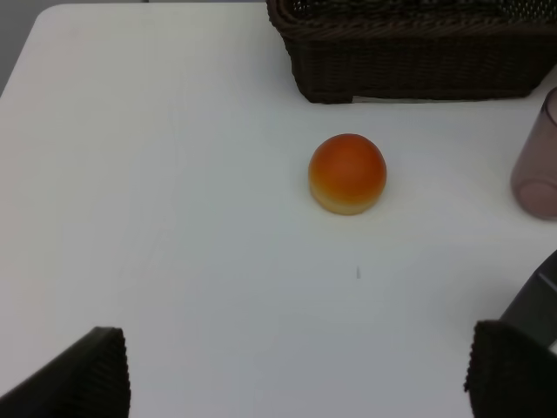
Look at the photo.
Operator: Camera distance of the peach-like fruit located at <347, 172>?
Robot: 42.3 centimeters.
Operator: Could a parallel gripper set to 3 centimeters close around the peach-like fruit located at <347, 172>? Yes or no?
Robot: No.
